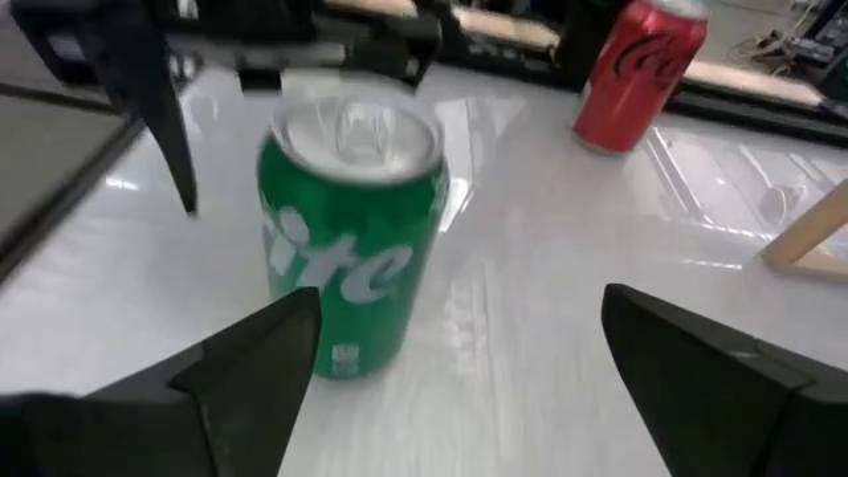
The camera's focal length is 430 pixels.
From the image, the width of the green can at 351,171 is estimated at 59 millimeters.
The Euclidean distance from the green can at 351,171 to the red can at 657,35 measures 298 millimeters.
Looking at the green can at 351,171 and the red can at 657,35, the camera sits closer to the green can.
